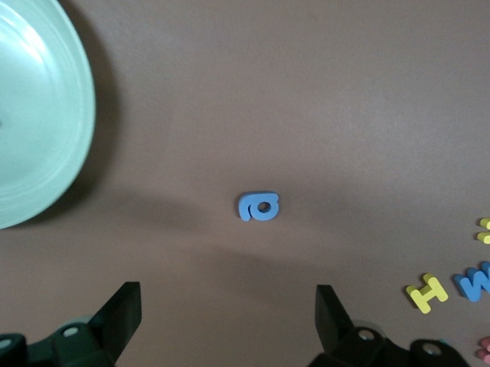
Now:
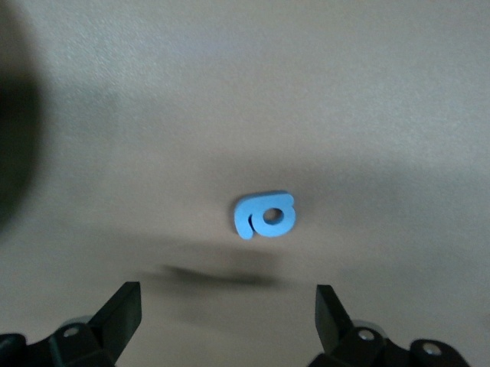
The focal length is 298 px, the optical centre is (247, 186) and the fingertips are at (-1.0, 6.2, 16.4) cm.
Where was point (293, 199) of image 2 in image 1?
[278, 197]
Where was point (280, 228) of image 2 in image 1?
[268, 215]
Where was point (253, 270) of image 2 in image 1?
[248, 246]
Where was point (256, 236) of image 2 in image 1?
[252, 219]
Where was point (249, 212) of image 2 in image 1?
[248, 203]
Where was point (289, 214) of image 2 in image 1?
[275, 206]
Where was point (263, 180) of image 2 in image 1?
[259, 183]
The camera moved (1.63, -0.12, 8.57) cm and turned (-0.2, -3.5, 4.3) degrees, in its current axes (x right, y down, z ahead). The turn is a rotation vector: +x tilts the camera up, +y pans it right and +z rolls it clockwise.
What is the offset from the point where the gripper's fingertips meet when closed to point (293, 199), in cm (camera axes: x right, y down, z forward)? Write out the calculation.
In image 1: (278, 197)
Lens distortion: small
Without the rotation = (278, 197) rotated by (0.2, 3.5, -4.3) degrees = (297, 193)
Shift in y = 193 − 199 = -6 px, too small to triangulate
Estimated depth ≈ 16.0 cm
Right of the camera = (x − centre x) × depth ÷ focal length = (293 − 247) × 16.0 ÷ 298 = 2.5 cm
Down from the camera = (y − centre y) × depth ÷ focal length = (199 − 186) × 16.0 ÷ 298 = 0.7 cm
Offset = (right, down, depth) − fingertips = (2.5, 0.7, 16.0) − (-1.0, 6.2, 16.4) = (3.5, -5.5, -0.4) cm
Between the fingers? no
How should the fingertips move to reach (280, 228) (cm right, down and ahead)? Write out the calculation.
In image 1: (268, 215)
Lens distortion: small
Without the rotation = (268, 215) rotated by (0.2, 3.5, -4.3) degrees = (288, 212)
Shift in y = 212 − 228 = -16 px
Pixels from centre = 212 − 186 = 26 px
Depth = (focal length × move down − pixels from centre × move ahead) ÷ shift = (298 × (-0.12) − 26 × 8.57) ÷ (-16) = (-35.76 − 222.82) ÷ (-16) = -258.58 ÷ (-16) = 16.2 cm
Right of the camera = (x − centre x) × depth ÷ focal length = (280 − 247) × 16.2 ÷ 298 = 1.8 cm
Down from the camera = (y − centre y) × depth ÷ focal length = (228 − 186) × 16.2 ÷ 298 = 2.3 cm
Offset = (right, down, depth) − fingertips = (1.8, 2.3, 16.2) − (-1.0, 6.2, 16.4) = (2.8, -3.9, -0.2) cm
Between the fingers? no
